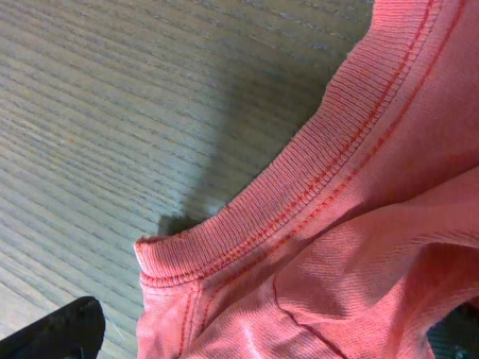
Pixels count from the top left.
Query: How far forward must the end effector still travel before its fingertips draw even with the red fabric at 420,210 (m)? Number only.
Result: 0.014
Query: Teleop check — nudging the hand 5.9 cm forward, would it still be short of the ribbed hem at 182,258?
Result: no
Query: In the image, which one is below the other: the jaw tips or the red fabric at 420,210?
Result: the jaw tips
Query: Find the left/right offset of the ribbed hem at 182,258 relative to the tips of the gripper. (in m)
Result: left by 0.028
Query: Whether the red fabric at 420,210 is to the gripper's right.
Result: yes
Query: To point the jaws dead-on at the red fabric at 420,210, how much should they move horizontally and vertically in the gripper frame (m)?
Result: right by 0.044, then up by 0.025
